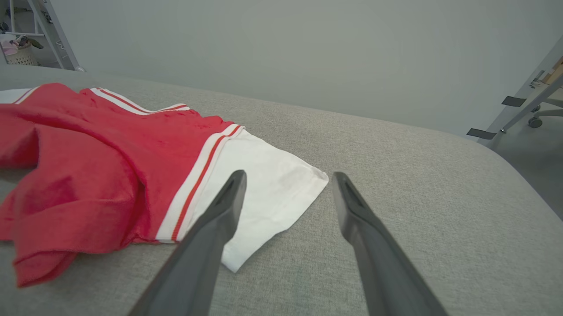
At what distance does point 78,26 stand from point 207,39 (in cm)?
39.4

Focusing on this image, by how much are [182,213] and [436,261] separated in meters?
0.21

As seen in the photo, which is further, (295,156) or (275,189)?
(295,156)

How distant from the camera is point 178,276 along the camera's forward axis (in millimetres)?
61

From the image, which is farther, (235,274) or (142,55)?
(142,55)

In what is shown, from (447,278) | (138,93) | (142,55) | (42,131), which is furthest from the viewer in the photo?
(142,55)

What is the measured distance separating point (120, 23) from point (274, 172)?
62.7 cm

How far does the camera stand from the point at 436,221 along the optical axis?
0.20 metres

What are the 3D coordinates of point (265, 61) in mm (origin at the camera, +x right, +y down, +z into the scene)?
(-35, -231, 520)

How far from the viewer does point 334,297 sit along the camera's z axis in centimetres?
14.3

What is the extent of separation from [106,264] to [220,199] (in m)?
0.12

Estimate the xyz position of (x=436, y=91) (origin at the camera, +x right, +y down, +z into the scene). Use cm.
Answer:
(35.4, -14.9, 47.9)

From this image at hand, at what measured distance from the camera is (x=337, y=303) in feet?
0.46

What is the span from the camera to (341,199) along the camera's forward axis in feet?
0.30

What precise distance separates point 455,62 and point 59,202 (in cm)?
62.5

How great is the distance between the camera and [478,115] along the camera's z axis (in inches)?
19.37

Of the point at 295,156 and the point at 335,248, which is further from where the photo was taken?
the point at 295,156

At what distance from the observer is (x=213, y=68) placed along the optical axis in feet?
1.84

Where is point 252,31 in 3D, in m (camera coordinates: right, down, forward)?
(-0.063, -0.283, 0.484)

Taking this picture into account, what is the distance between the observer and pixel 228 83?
578mm

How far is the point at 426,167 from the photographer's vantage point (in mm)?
267

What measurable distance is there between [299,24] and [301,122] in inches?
10.56

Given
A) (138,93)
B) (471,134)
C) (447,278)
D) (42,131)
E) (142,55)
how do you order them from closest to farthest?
(42,131) → (447,278) → (138,93) → (471,134) → (142,55)
